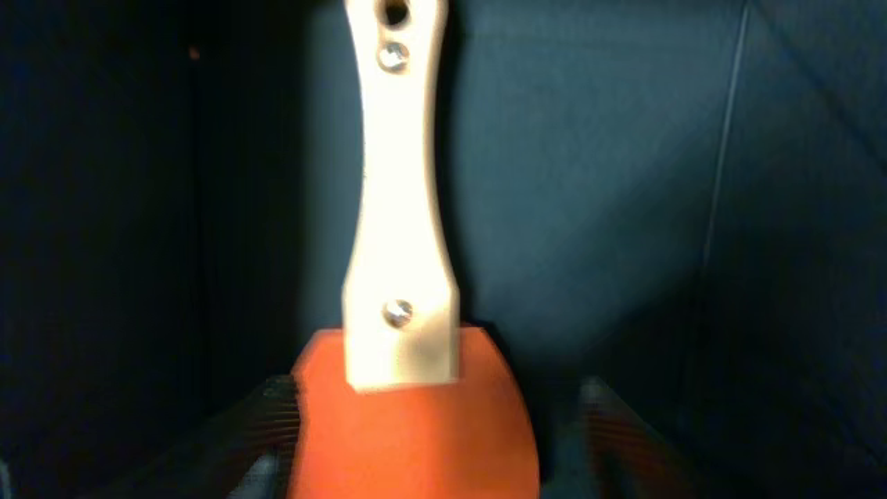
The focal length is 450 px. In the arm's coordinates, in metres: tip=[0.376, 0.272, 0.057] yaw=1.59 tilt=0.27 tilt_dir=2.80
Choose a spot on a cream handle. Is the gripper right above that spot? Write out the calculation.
Cream handle: at (398, 290)
Spot straight below the gripper: (424, 329)
Error right in the picture ≈ -0.008 m
Error up in the picture ≈ 0.013 m
Picture right, in the arm's axes = (cos(yaw), sin(yaw)) = (cos(1.59), sin(1.59)) = (-0.019, 1.000)
Picture up, in the arm's axes = (-sin(yaw), cos(yaw)) = (-1.000, -0.019)
Move = error right · picture right + error up · picture up = -0.008 · (-0.019, 1.000) + 0.013 · (-1.000, -0.019) = (-0.013, -0.008) m
Target = tip + move = (0.376, 0.272) + (-0.013, -0.008) = (0.363, 0.264) m
Distance to move = √((-0.013)² + (-0.008)²) = 0.015 m
Lined up (within 0.02 m)? 0.015 < 0.02, so yes
